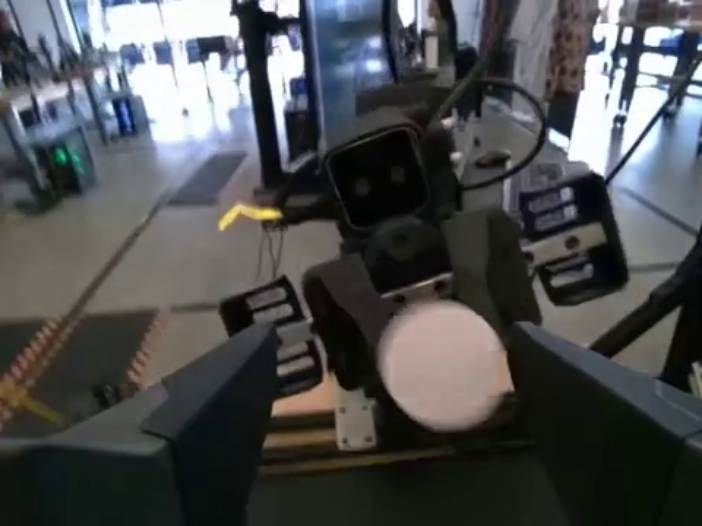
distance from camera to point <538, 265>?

0.22 m.

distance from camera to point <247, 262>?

2.89 m.

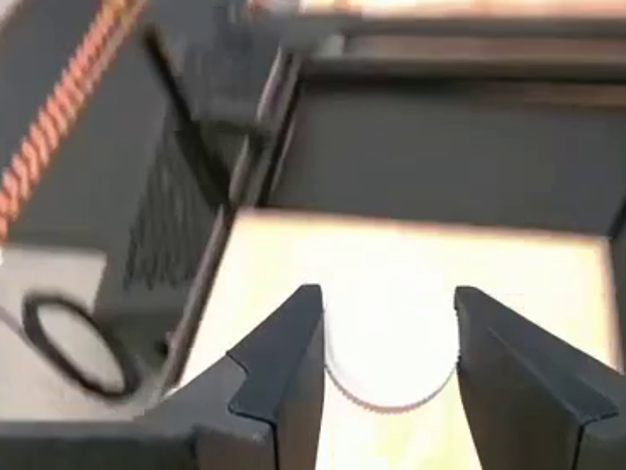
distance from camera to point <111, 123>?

1.72 m.

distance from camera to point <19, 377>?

1.28 m.

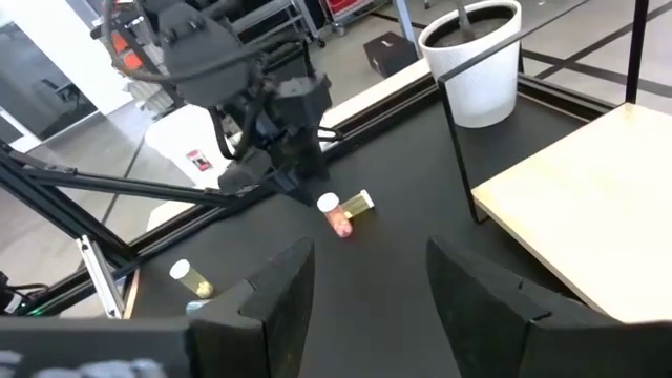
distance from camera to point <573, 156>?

0.34 m.

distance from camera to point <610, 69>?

1.76 m.

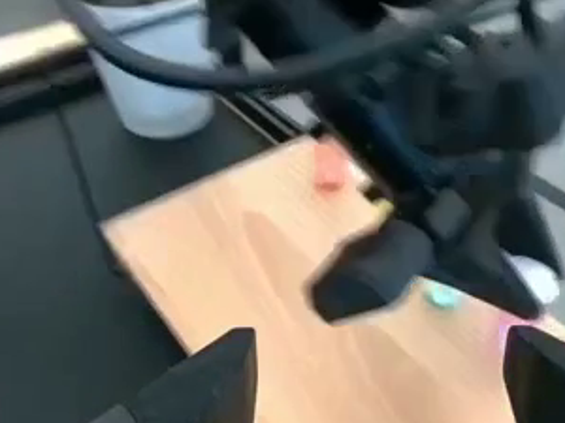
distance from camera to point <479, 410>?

0.33 m.

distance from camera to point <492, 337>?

0.37 m.

